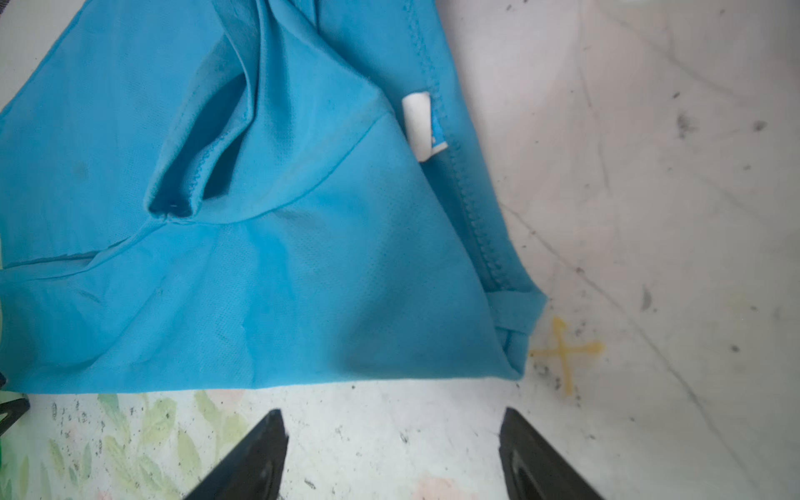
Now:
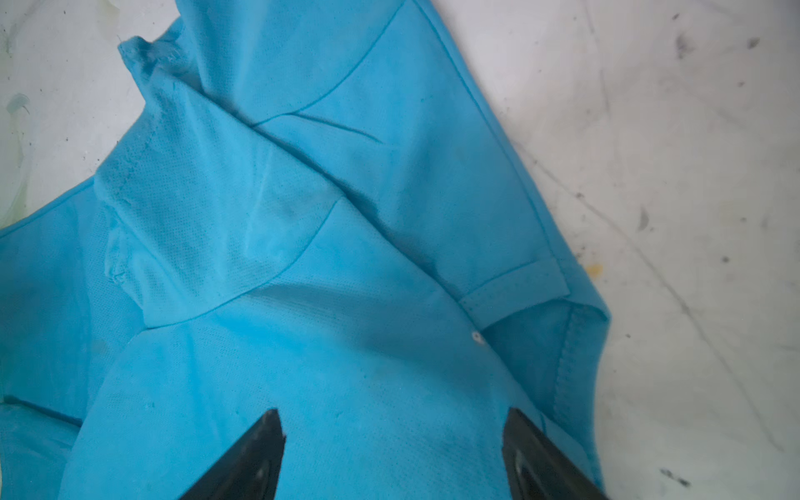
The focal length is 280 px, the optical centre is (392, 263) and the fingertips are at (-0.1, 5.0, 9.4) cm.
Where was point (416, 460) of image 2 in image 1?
out of view
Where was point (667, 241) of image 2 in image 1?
[672, 324]
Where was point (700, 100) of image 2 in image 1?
[703, 181]
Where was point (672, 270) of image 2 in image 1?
[677, 355]
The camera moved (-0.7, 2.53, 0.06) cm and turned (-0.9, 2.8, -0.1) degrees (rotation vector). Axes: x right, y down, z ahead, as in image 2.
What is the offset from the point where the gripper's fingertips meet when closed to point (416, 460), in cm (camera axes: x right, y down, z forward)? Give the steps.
Same point in image 1: out of view, so can't triangulate
Depth by eye ≈ 11.4 cm
Right of the camera ≈ 1.0 cm
Down from the camera ≈ 7.5 cm
From the fingertips = (right, down, depth) - fingertips = (1.0, 7.5, 11.4) - (-0.1, 5.0, 9.4) = (1.1, 2.5, 2.0) cm
Between the fingers? no
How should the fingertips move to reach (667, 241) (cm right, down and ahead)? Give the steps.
Same point in image 1: (672, 324)
Lens distortion: small
Corrected for the turn = (672, 324) rotated by (0.9, -2.8, 0.1) degrees = (645, 317)
Shift in y = 317 - 241 = 76 px
Pixels from centre = 317 - 263 = 54 px
Depth = (focal length × move down - pixels from centre × move ahead) / shift = (280 × 2.53 - 54 × 0.06) / 76 = (708.4 - 3.24) / 76 = 705.16 / 76 = 9.3 cm
Right of the camera = (x - centre x) × depth / focal length = (667 - 392) × 9.3 / 280 = 9.1 cm
Down from the camera = (y - centre y) × depth / focal length = (241 - 263) × 9.3 / 280 = -0.7 cm
From the fingertips = (right, down, depth) - fingertips = (9.1, -0.7, 9.3) - (-0.1, 5.0, 9.4) = (9.2, -5.7, -0.1) cm
Between the fingers? no
